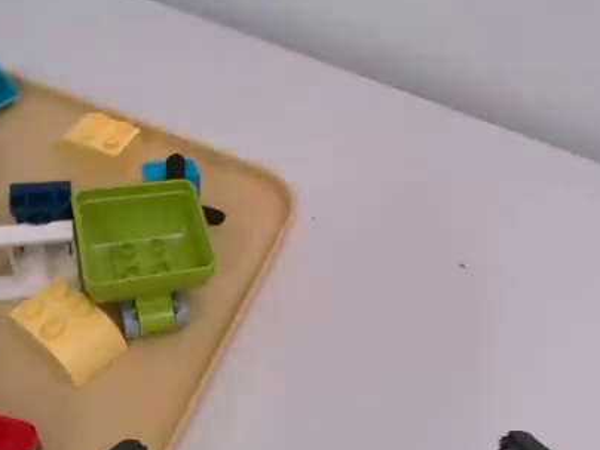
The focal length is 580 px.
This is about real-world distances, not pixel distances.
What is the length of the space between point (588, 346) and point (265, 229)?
221 millimetres

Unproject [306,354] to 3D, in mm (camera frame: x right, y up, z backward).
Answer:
(4, -73, -322)

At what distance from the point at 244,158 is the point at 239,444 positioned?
0.21 meters

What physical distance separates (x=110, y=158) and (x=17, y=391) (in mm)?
161

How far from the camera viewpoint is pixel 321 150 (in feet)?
1.45

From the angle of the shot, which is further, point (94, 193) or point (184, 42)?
point (184, 42)

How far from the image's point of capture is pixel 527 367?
1.117 ft

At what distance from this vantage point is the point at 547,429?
31.4cm

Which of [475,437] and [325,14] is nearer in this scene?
[475,437]

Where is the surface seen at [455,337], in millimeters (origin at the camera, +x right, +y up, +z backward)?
(94, -69, -346)

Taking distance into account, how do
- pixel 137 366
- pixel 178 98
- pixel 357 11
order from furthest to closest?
1. pixel 357 11
2. pixel 178 98
3. pixel 137 366

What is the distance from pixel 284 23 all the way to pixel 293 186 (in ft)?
0.66

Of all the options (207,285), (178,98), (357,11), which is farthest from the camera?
(357,11)

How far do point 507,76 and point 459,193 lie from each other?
0.14 meters

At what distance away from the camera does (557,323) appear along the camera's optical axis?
36.7 centimetres

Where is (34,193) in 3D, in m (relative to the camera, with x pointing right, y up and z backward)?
(-0.145, 0.017, -0.323)

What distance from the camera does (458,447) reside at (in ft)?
0.98

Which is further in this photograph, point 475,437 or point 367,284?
point 367,284

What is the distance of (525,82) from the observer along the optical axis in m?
0.50

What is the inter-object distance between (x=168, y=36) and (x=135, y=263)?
273mm

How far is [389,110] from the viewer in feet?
1.62

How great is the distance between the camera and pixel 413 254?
1.269 ft

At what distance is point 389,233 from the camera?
0.40 m
